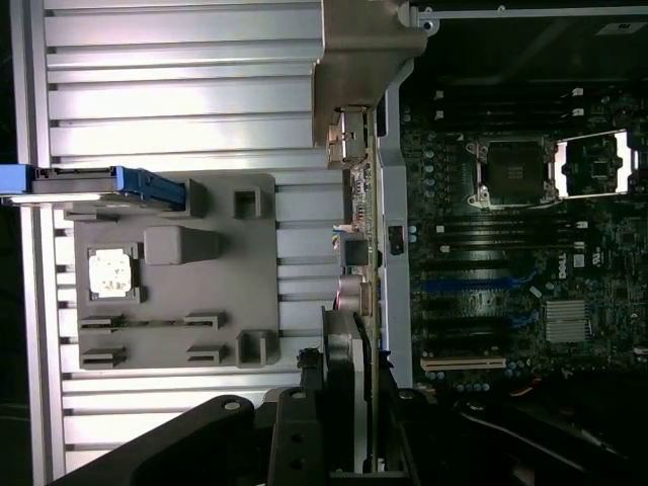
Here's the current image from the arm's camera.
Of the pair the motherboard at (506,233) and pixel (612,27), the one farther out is the motherboard at (506,233).
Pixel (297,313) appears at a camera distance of 17.4 inches.
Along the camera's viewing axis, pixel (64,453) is 17.4 inches out.
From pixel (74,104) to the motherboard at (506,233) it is 19.3 inches.
